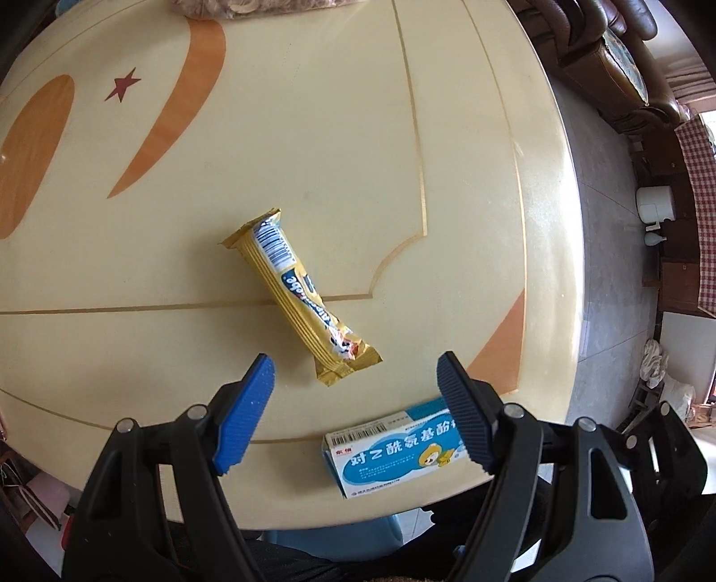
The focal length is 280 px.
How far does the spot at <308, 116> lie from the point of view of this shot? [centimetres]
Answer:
The depth is 15.9 centimeters.
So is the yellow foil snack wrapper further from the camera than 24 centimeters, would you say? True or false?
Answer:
false
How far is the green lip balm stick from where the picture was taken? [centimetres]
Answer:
I can't find the green lip balm stick in this picture.
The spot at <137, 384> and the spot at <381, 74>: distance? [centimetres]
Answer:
Somewhere around 29.7 centimeters.
